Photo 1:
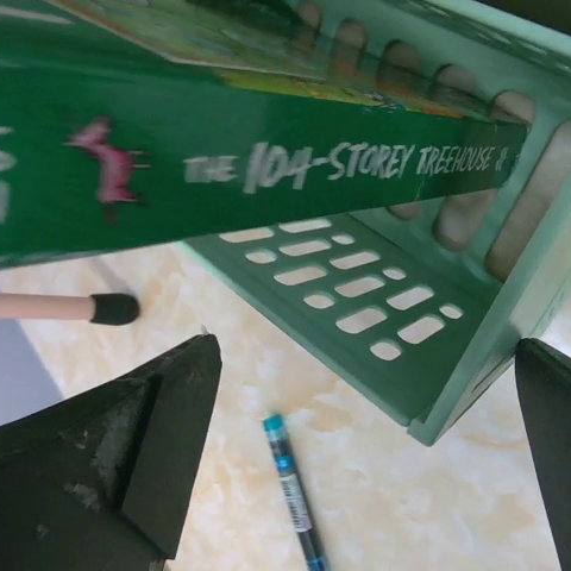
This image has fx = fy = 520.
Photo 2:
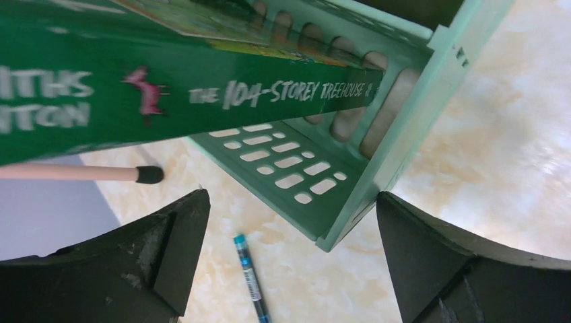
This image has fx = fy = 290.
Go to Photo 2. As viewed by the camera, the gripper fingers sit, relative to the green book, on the right.
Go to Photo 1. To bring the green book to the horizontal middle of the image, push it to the right.
